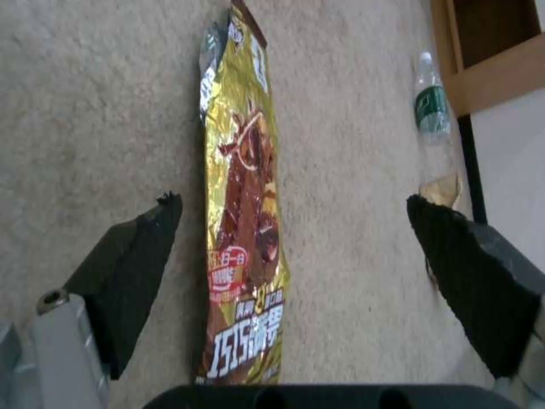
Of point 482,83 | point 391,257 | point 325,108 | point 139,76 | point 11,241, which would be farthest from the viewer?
point 482,83

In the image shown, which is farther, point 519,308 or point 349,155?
point 349,155

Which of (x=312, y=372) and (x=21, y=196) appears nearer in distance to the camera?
(x=21, y=196)

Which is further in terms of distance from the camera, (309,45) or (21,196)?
(309,45)

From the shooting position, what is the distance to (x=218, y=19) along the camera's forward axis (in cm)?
19.0

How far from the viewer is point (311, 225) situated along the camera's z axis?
0.806 ft

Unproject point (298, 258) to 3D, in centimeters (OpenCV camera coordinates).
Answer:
(2.1, 3.2, 22.4)

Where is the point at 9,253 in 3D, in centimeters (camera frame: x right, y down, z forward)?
(-9.3, 1.2, 9.7)

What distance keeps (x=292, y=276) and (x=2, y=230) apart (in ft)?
0.544

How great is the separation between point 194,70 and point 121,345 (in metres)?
0.130

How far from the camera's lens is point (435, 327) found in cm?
51.1

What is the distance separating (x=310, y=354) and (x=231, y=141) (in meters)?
0.145

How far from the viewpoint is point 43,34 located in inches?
4.46

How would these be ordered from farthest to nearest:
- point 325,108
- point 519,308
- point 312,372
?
point 325,108 > point 312,372 > point 519,308

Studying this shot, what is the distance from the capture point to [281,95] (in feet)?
0.777

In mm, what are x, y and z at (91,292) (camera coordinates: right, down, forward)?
(-45, 16, 69)

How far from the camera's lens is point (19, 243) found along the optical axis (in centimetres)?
10.0

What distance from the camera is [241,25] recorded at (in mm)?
186

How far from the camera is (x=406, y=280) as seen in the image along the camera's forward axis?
1.378ft

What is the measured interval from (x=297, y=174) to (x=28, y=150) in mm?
177

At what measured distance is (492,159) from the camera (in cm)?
115.9

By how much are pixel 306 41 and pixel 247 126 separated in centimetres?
15.8

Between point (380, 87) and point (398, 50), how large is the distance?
18.4cm
